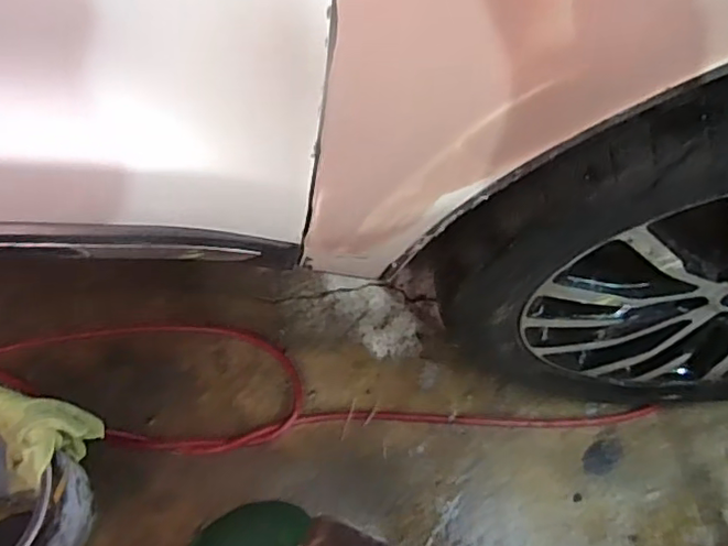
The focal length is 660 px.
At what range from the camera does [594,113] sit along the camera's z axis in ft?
1.351

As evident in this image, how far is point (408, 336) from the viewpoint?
1084 millimetres

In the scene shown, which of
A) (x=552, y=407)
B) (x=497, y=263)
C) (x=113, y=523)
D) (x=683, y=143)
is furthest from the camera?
(x=552, y=407)

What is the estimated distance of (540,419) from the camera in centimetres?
104.2

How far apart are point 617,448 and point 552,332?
0.961 feet

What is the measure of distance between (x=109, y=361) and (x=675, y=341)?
2.694 feet

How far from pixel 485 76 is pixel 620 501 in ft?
2.702

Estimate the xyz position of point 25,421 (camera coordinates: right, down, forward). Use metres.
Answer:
(-0.388, 0.170, 0.723)

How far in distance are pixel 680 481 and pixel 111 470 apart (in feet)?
2.819

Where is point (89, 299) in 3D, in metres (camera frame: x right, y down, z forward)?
(-0.479, 0.048, 1.114)

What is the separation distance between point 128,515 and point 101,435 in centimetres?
12.9

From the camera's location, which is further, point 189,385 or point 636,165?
point 189,385

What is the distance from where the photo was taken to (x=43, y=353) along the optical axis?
1009 mm

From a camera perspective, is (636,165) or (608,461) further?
(608,461)

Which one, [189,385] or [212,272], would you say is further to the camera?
[212,272]

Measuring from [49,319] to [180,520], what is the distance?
1.403 ft

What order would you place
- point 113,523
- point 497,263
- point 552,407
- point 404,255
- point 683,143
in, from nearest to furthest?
1. point 683,143
2. point 404,255
3. point 497,263
4. point 113,523
5. point 552,407

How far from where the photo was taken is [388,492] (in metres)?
0.973

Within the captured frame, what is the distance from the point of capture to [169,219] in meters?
0.541

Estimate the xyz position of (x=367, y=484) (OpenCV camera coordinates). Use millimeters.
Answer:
(3, 317, 974)

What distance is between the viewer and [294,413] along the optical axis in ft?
3.267

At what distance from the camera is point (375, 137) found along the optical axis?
1.431 feet

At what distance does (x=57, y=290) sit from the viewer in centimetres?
110.0
